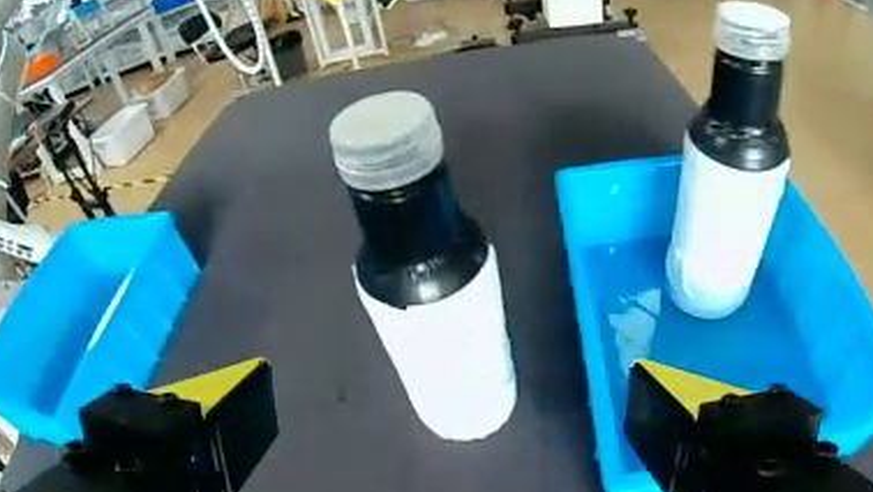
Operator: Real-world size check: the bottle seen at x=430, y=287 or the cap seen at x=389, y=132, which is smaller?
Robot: the cap
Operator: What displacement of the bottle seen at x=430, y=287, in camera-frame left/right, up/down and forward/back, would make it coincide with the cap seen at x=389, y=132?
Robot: 12 mm to the left, 58 mm up, 27 mm back
